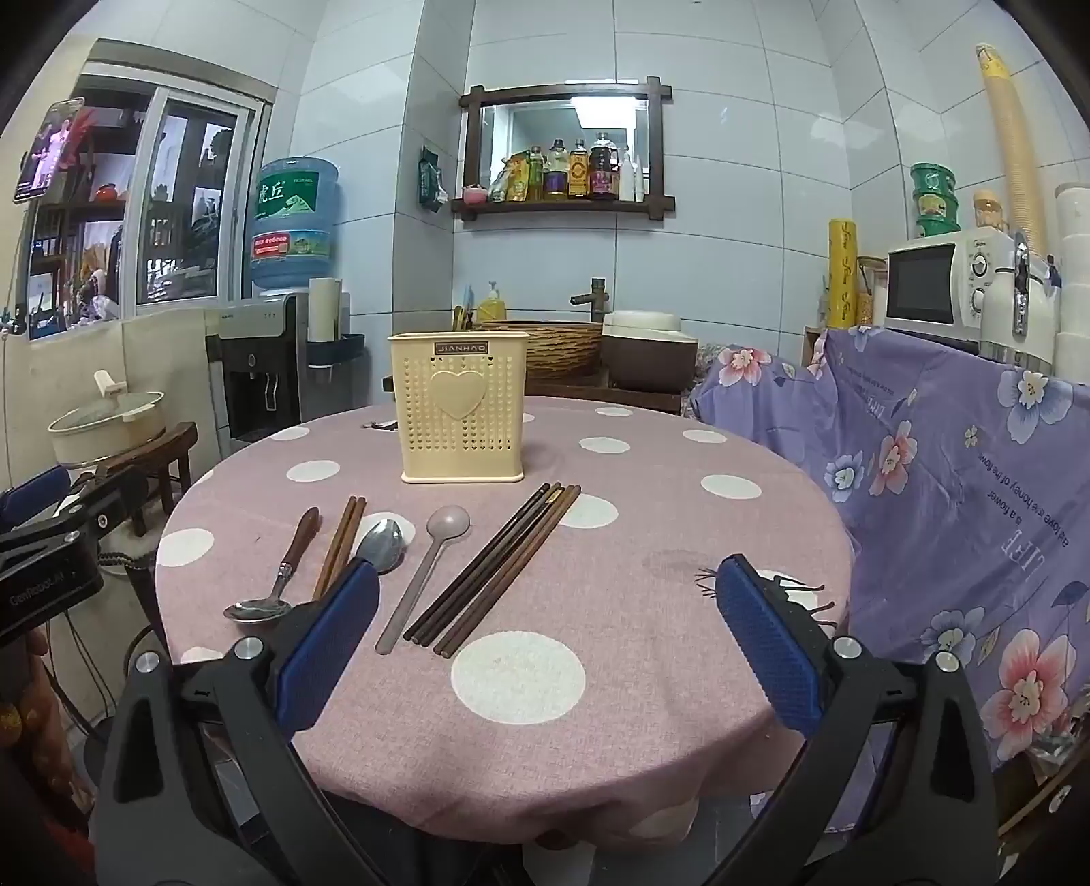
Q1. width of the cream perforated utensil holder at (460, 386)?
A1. 5.1 inches

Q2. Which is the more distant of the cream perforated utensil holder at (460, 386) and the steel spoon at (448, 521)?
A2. the cream perforated utensil holder

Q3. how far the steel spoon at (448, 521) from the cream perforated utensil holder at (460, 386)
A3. 5.6 inches

